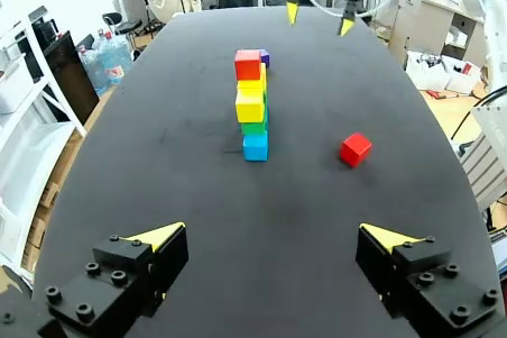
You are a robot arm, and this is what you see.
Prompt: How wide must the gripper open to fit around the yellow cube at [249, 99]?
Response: 3.3 centimetres.

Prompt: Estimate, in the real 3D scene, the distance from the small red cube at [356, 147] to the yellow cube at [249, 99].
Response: 15.5 centimetres.

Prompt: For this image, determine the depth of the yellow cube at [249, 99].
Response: 27.7 centimetres.

